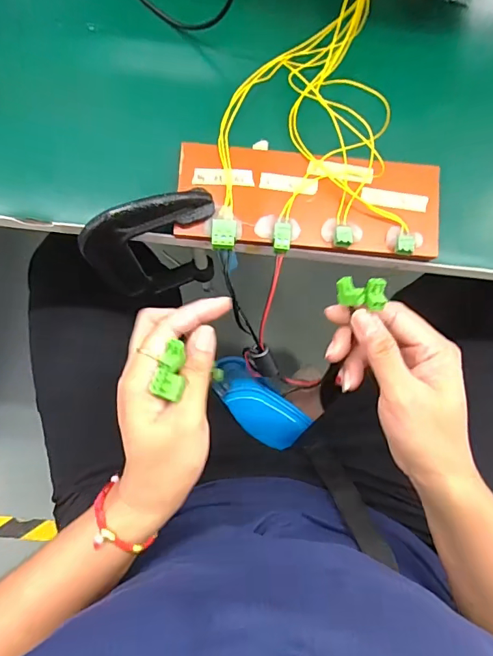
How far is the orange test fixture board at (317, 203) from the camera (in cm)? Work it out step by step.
Edges: (177, 188), (439, 212)
Physical size ≈ 19.6 cm
Apparent size = √((439 − 177)² + (212 − 188)²) = 263 px
Focal length ≈ 440 px
Depth = focal length × physical size ÷ apparent size = 440 × 19.6 ÷ 263 = 32.8 cm
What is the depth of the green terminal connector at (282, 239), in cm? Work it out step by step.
Edges: (284, 220), (280, 253)
Physical size ≈ 2.4 cm
Apparent size = √((284 − 280)² + (253 − 220)²) = 33 px
Depth = focal length × physical size ÷ apparent size = 440 × 2.4 ÷ 33 = 32.0 cm
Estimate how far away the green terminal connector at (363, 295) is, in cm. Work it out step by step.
Edges: (336, 293), (386, 295)
Physical size ≈ 3.4 cm
Apparent size = √((386 − 336)² + (295 − 293)²) = 50 px
Depth = focal length × physical size ÷ apparent size = 440 × 3.4 ÷ 50 = 29.9 cm
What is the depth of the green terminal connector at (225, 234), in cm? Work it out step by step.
Edges: (222, 218), (222, 250)
Physical size ≈ 2.3 cm
Apparent size = 250 − 218 = 32 px
Depth = focal length × physical size ÷ apparent size = 440 × 2.3 ÷ 32 = 31.6 cm
